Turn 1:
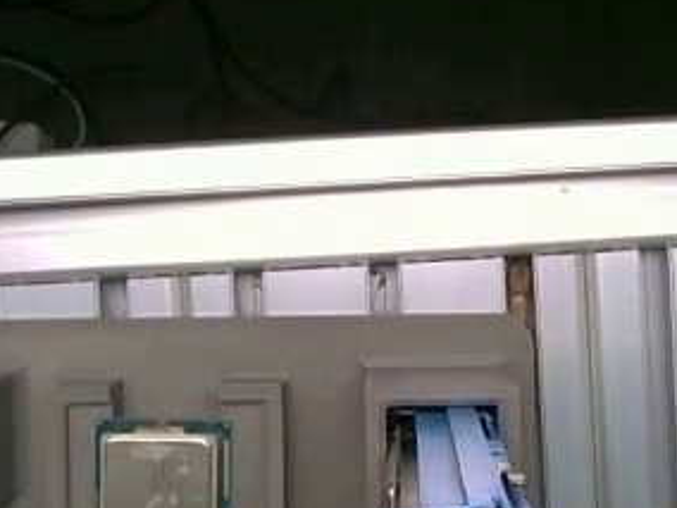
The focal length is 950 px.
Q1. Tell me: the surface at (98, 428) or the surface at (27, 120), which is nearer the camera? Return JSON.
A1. {"result": "surface at (98, 428)"}

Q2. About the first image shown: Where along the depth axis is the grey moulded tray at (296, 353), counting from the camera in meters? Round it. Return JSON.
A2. {"result_m": 0.27}

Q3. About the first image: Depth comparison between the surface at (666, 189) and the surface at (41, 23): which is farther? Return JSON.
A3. {"result": "surface at (41, 23)"}

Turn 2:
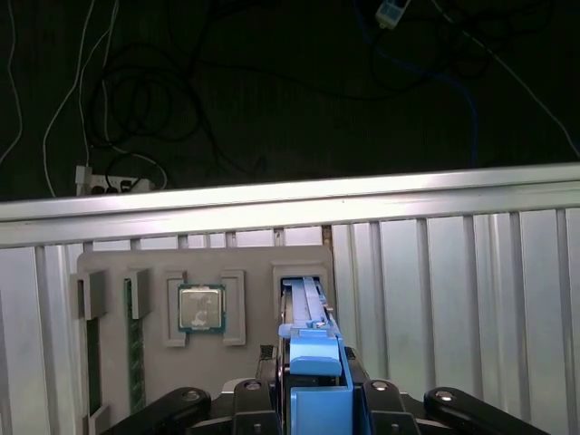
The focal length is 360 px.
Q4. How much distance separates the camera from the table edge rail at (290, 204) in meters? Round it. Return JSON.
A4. {"result_m": 0.30}

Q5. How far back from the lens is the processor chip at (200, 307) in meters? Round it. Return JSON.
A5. {"result_m": 0.28}

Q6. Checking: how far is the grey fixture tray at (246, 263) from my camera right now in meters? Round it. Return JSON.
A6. {"result_m": 0.29}

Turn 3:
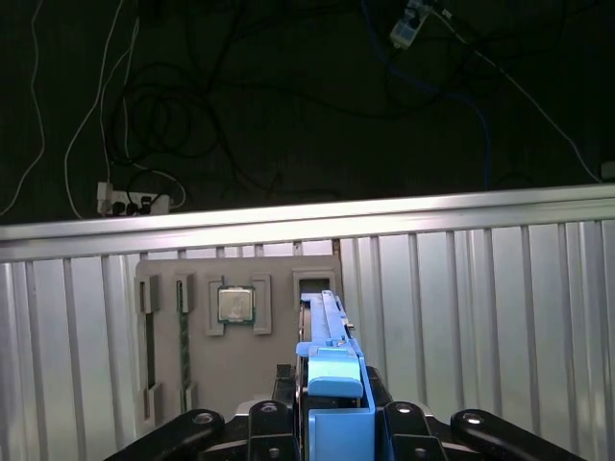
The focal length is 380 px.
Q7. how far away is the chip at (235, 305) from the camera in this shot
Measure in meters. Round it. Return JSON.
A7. {"result_m": 0.37}

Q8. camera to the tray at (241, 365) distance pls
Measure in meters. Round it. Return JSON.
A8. {"result_m": 0.39}

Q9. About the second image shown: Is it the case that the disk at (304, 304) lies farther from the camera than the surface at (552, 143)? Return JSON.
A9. {"result": false}

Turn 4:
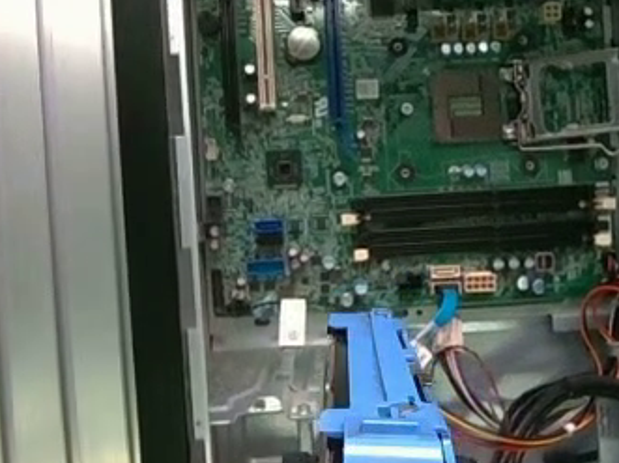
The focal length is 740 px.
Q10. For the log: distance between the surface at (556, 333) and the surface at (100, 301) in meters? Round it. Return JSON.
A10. {"result_m": 0.28}

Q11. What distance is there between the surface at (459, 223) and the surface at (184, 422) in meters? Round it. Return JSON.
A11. {"result_m": 0.21}

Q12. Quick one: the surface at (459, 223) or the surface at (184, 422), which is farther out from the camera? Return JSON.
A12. {"result": "surface at (459, 223)"}

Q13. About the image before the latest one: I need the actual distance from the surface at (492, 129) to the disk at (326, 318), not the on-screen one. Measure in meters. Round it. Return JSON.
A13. {"result_m": 1.28}

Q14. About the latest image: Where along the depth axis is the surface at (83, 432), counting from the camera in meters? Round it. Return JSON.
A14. {"result_m": 0.47}

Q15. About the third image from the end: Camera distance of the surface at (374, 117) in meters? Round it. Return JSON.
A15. {"result_m": 1.13}

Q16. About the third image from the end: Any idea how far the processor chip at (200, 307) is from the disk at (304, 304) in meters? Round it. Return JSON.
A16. {"result_m": 0.12}

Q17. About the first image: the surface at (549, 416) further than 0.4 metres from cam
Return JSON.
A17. {"result": false}

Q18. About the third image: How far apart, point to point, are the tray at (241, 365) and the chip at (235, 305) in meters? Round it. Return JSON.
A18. {"result_m": 0.06}

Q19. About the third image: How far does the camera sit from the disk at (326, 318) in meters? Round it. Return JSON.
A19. {"result_m": 0.19}

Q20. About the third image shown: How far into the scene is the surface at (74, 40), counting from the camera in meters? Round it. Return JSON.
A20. {"result_m": 1.22}

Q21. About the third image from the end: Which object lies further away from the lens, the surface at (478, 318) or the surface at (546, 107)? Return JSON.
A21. {"result": "surface at (546, 107)"}

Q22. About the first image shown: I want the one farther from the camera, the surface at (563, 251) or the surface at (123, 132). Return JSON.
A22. {"result": "surface at (123, 132)"}

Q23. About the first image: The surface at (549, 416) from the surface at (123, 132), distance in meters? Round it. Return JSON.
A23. {"result_m": 0.92}

